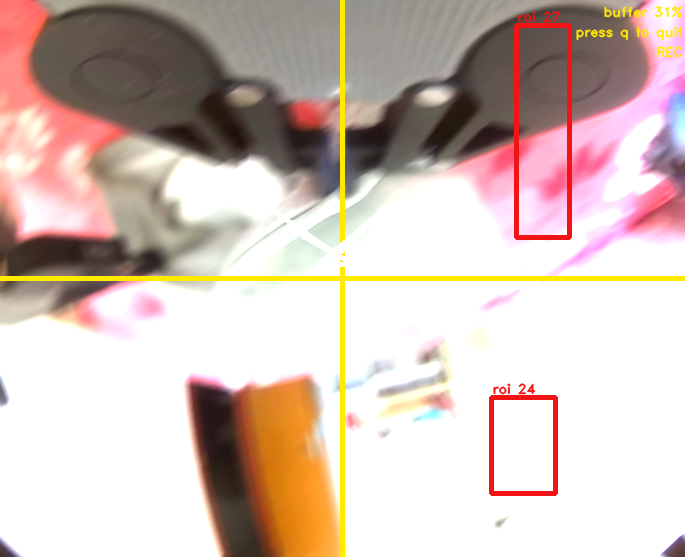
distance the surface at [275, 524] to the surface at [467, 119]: 2.93 m.
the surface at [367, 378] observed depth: 2.01 m.
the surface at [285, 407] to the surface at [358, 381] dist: 0.62 m.
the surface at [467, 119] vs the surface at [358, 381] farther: The surface at [358, 381].
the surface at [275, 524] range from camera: 1.95 m.
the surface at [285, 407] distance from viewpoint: 2.21 m.
